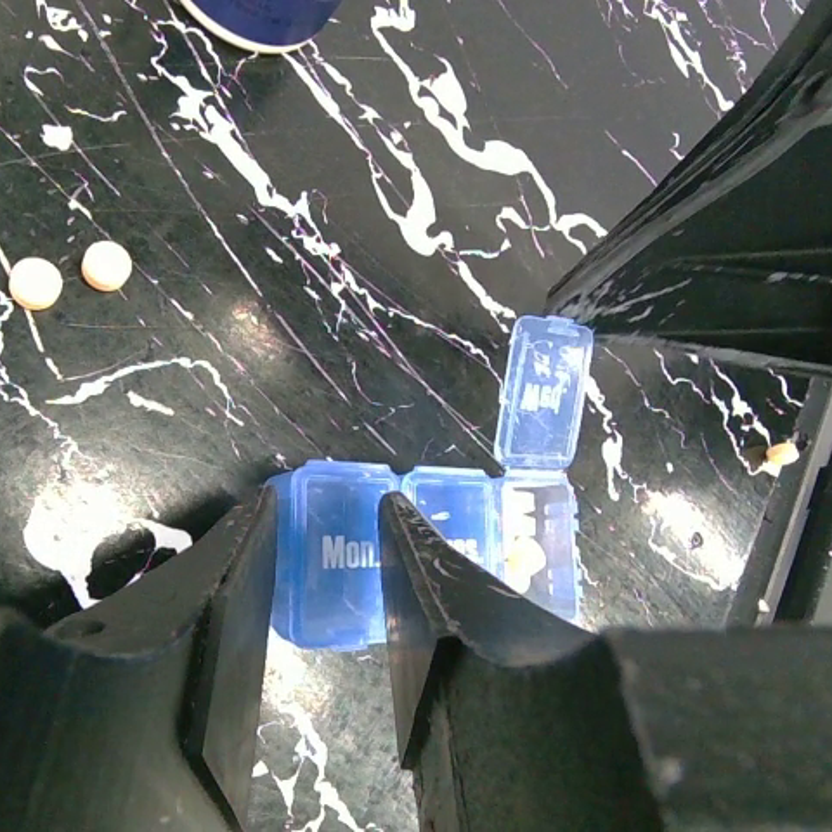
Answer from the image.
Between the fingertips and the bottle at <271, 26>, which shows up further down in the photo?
In the photo, the fingertips appear further down.
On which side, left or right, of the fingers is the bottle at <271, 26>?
Left, that's it.
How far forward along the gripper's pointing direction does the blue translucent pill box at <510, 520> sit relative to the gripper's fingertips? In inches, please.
0.4 in ahead.
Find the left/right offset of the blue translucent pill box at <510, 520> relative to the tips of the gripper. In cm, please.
My estimate is 4.6 cm to the right.
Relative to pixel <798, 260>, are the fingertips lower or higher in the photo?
The fingertips are lower in the photo.
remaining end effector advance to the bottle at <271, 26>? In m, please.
About 0.105 m.
